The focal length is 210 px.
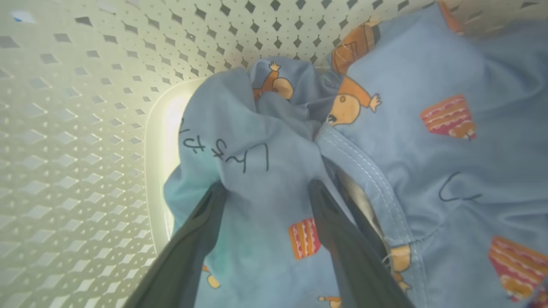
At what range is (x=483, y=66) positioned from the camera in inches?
2.94

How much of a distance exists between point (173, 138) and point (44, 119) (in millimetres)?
70

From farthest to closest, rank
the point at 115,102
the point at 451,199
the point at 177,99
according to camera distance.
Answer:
1. the point at 177,99
2. the point at 115,102
3. the point at 451,199

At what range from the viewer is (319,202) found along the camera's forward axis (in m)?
0.08

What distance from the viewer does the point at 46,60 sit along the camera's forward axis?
8.6 centimetres

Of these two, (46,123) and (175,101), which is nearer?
(46,123)

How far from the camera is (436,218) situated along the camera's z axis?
84 mm

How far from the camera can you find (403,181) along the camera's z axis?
0.296 ft

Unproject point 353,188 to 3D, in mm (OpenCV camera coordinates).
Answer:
(37, 18, 97)

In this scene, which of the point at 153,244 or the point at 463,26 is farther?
the point at 153,244

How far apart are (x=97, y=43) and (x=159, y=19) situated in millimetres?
32

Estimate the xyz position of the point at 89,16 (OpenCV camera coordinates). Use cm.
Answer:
(-7.7, -5.6, 8.5)

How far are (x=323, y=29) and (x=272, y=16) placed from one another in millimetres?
26

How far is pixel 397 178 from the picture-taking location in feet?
0.30

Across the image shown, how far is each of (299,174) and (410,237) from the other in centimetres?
5.6

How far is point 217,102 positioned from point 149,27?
5.1 centimetres

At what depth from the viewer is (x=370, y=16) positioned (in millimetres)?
96

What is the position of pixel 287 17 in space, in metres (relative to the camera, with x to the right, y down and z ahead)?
(0.007, -0.062, 0.098)

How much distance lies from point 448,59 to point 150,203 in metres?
0.18

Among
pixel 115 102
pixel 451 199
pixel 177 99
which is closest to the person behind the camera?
pixel 451 199

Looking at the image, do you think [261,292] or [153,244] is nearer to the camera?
[261,292]

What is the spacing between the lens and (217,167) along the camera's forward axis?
0.286 ft

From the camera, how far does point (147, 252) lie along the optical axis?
0.14 meters
